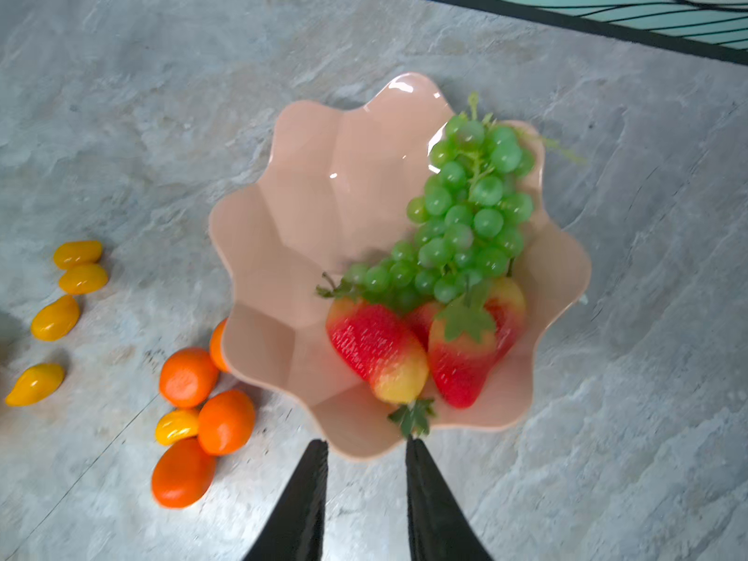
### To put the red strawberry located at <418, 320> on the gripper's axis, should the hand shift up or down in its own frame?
down

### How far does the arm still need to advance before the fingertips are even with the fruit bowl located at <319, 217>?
approximately 0.206 meters

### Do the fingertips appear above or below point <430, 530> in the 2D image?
above

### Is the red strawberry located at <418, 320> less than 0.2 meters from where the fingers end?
yes

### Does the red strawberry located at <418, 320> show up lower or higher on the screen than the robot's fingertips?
higher

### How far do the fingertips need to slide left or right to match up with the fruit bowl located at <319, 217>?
left 0.036 meters

